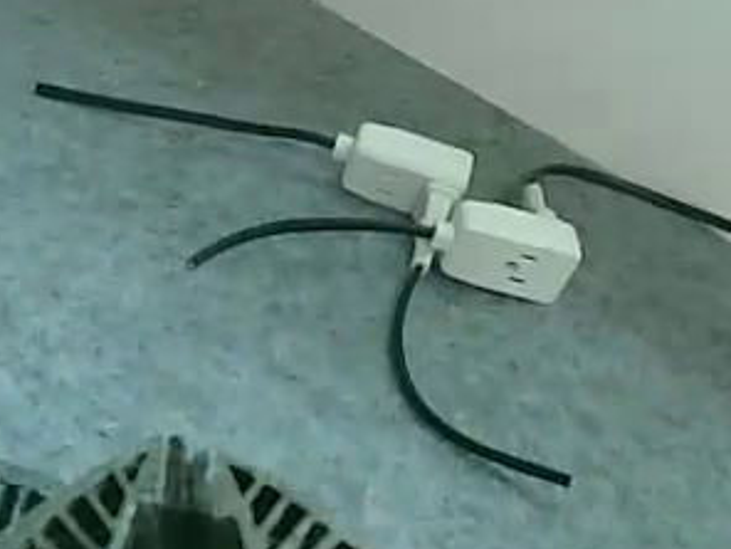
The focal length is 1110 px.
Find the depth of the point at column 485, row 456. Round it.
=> Roughly 40 centimetres from the viewpoint.
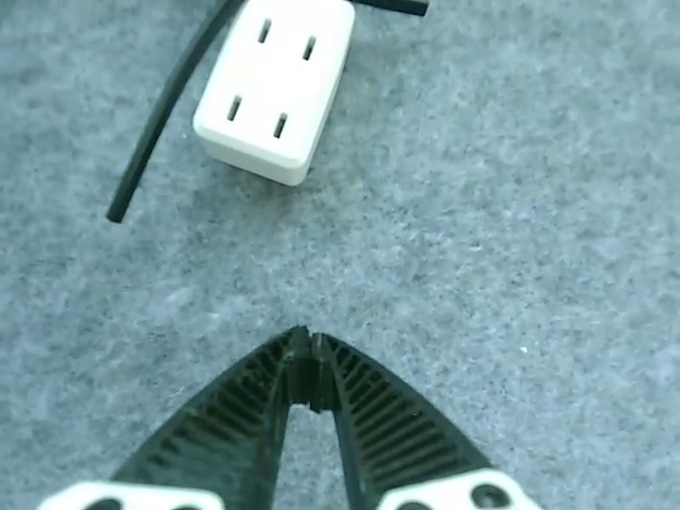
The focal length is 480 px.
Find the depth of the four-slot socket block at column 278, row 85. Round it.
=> Roughly 12 centimetres from the viewpoint.
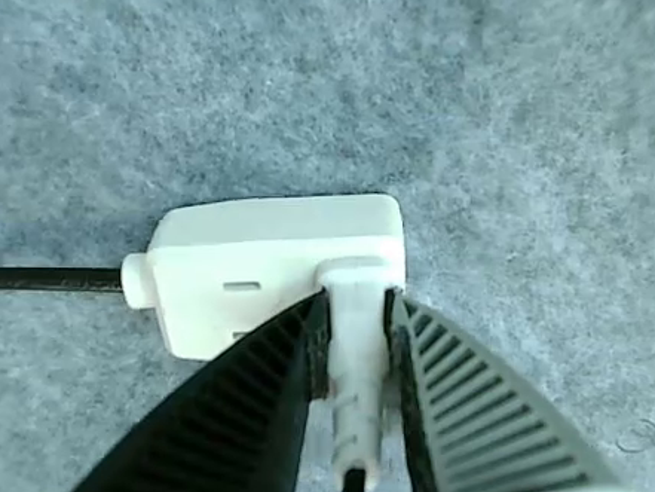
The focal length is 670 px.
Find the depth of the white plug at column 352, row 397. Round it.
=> Roughly 12 centimetres from the viewpoint.
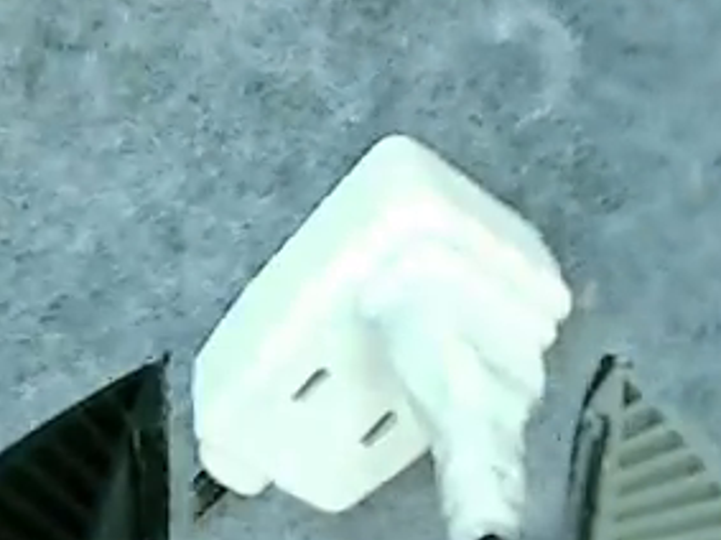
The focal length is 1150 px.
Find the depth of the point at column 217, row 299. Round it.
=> Roughly 17 centimetres from the viewpoint.
